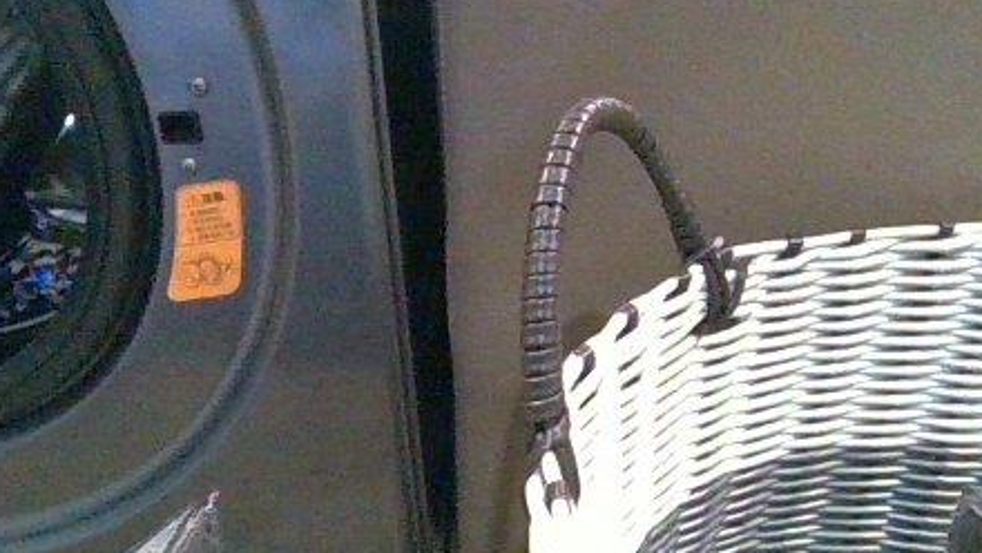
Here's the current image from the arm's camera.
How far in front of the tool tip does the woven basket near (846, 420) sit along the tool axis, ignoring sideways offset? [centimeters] The woven basket near (846, 420): 27.9 cm.
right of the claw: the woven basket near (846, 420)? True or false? true
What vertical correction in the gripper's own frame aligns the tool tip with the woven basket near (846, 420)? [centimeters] Go 19.4 cm down.
